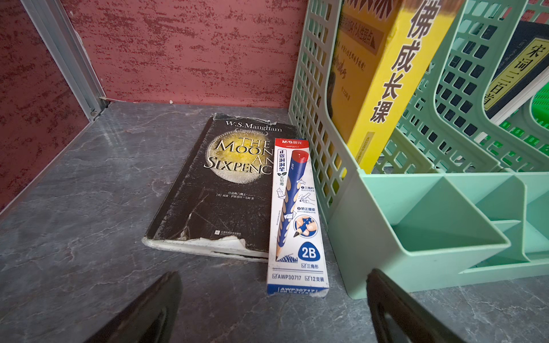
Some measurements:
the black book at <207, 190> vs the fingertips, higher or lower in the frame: higher
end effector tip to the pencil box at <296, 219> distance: 93 millimeters
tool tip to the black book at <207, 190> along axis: 126 millimeters
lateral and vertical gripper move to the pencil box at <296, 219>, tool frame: right 23 millimeters and down 36 millimeters
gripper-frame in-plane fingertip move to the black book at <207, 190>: left 75 millimeters and down 32 millimeters
